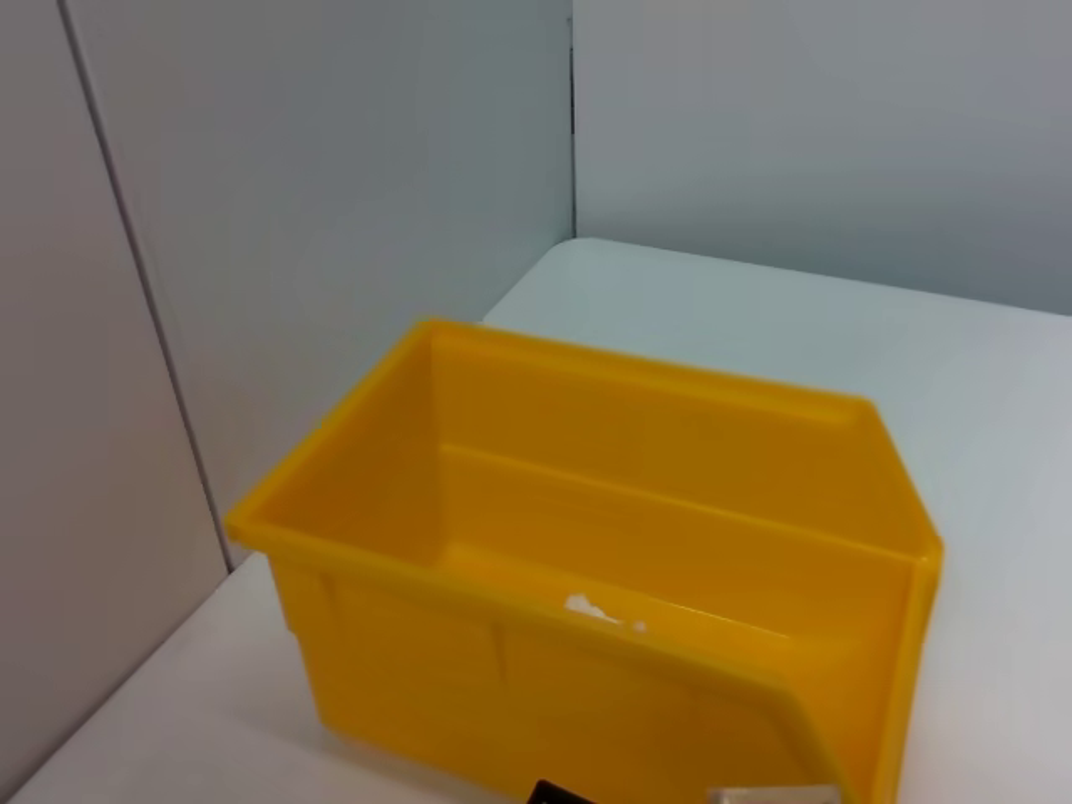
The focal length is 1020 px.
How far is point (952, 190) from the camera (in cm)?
71.9
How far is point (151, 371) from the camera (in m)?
0.407
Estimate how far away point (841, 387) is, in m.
0.587
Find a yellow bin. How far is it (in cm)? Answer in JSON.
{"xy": [587, 669], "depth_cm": 30.5}
